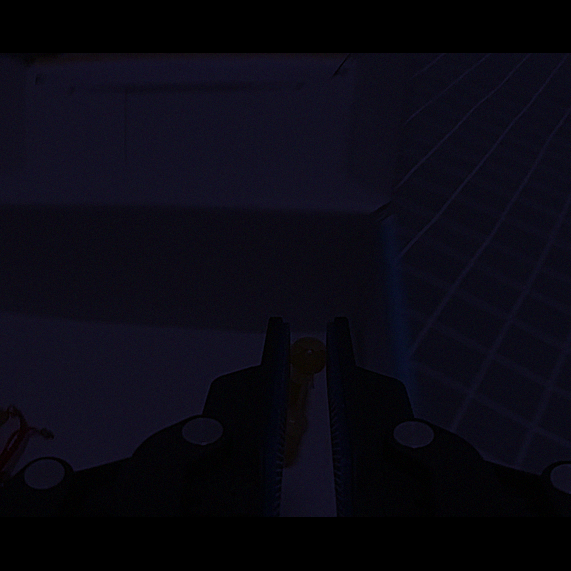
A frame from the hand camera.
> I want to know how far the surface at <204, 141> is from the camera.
Roughly 0.47 m.
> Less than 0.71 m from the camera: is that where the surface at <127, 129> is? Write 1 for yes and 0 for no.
1
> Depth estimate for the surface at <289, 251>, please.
Roughly 0.28 m.
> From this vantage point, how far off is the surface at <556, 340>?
Roughly 0.35 m.
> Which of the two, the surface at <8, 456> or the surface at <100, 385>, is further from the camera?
The surface at <100, 385>.
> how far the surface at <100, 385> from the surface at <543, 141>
Roughly 0.52 m.
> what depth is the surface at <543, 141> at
Roughly 0.52 m.
